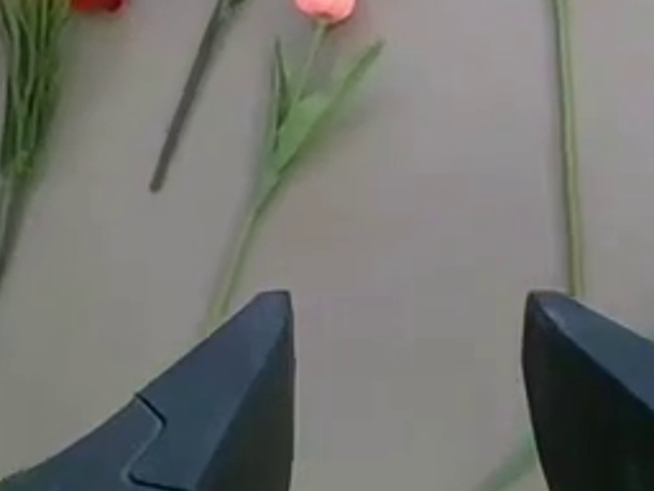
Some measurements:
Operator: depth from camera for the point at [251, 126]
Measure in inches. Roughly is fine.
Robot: ~18 in.
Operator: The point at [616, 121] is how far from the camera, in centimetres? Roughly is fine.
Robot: ~40 cm.
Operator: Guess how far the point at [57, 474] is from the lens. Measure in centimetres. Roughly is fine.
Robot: ~6 cm.
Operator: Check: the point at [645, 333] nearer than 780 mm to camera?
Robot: Yes.
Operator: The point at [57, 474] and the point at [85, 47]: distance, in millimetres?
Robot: ~494 mm.
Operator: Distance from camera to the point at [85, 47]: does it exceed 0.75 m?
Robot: No.
